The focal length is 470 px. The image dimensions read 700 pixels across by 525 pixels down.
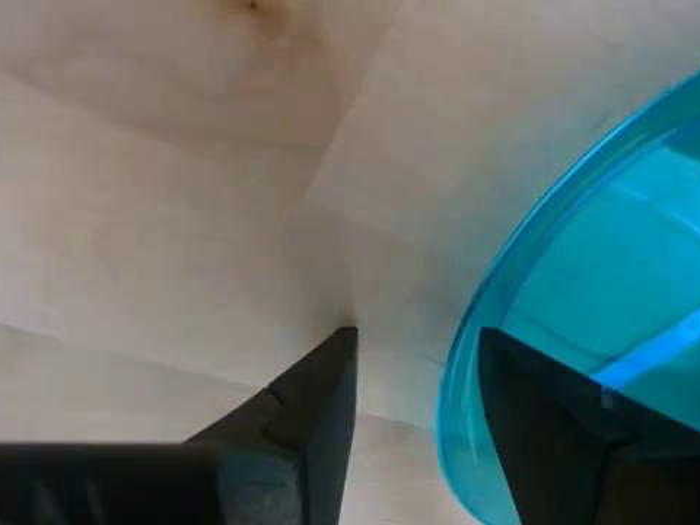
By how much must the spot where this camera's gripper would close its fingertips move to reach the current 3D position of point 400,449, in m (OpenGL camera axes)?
(-0.002, -0.030, -0.015)

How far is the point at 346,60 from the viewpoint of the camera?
7.5 cm

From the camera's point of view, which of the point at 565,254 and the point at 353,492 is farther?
the point at 353,492

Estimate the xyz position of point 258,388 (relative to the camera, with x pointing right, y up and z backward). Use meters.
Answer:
(-0.020, -0.028, -0.107)

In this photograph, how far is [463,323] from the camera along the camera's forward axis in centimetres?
10.7

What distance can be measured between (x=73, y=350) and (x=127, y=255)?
25mm

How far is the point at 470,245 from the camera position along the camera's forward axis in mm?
96

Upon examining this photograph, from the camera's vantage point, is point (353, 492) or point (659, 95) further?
point (353, 492)

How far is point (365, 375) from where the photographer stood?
11.0cm

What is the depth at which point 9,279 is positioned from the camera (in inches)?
3.35

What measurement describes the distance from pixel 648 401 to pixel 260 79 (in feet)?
0.436

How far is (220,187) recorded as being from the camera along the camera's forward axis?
0.271ft

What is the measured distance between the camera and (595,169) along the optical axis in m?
0.093

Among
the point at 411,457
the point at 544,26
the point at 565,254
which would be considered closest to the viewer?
the point at 544,26

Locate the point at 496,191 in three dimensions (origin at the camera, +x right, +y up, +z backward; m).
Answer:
(0.029, 0.014, -0.091)

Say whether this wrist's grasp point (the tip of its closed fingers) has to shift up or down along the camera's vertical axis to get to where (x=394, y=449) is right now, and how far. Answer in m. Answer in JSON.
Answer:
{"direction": "down", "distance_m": 0.030}

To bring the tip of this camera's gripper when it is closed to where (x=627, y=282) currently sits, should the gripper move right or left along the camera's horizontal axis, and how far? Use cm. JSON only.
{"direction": "right", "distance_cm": 5.1}

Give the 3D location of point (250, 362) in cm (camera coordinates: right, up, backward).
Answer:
(-2.1, -2.1, -10.2)

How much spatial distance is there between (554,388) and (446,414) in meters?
0.053

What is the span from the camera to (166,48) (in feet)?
0.233

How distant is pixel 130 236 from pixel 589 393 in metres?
0.081

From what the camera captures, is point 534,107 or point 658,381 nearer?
point 534,107

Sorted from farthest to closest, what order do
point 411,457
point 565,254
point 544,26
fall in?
point 411,457 → point 565,254 → point 544,26

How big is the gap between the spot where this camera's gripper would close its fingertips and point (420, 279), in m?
0.019

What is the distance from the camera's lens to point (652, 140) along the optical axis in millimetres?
92

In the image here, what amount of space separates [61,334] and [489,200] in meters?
0.087

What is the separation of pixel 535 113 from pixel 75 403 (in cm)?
10.9
